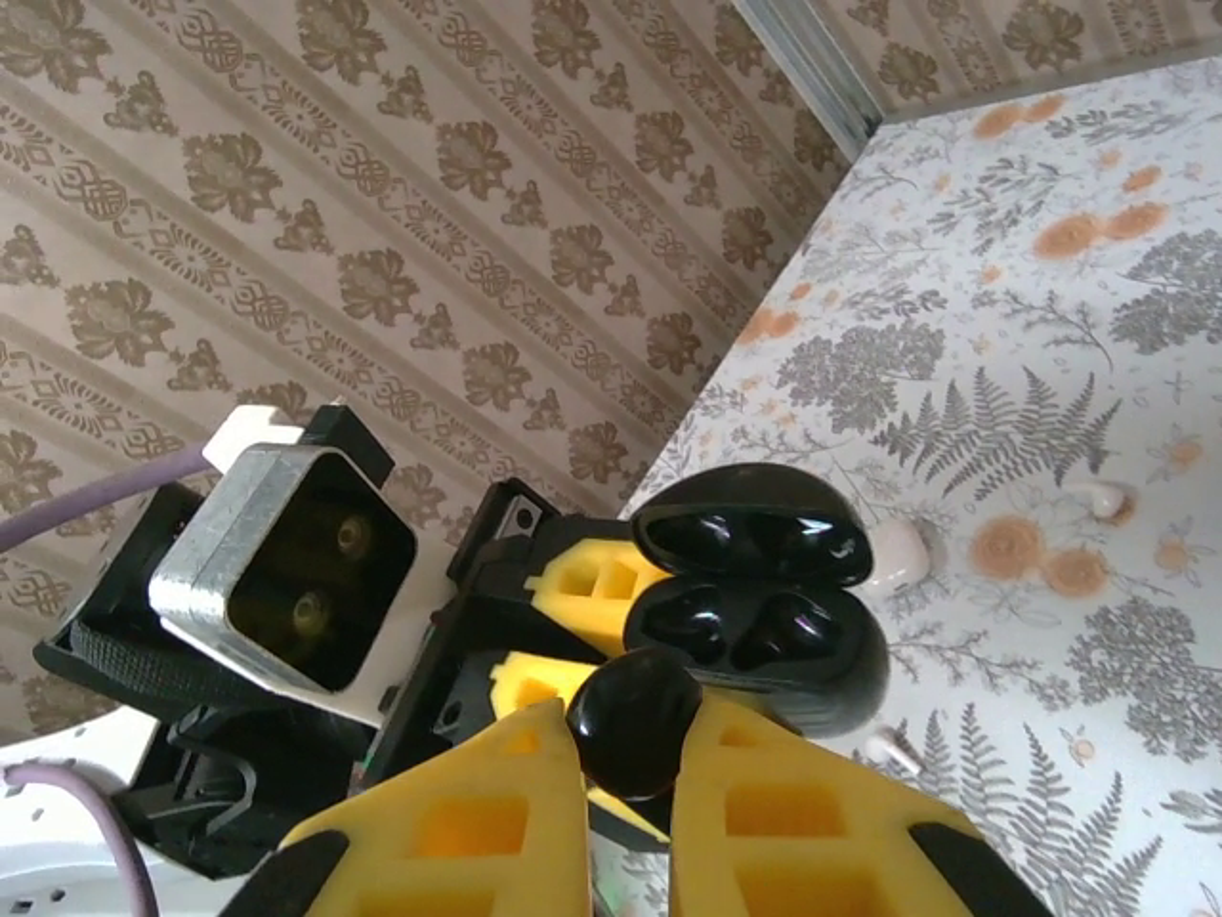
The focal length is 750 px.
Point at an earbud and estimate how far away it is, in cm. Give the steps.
Position in the image: (640, 717)
Edges: (606, 790), (653, 650)
Size in the image = √((653 - 606)² + (790 - 650)²) = 148 px
Real size ≈ 1.6 cm
Distance from the camera = focal length · real size / size in the image = 750 · 1.6 / 148 = 8.1 cm
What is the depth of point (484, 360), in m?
0.71
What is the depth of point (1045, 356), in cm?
47.1
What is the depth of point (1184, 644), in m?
0.34
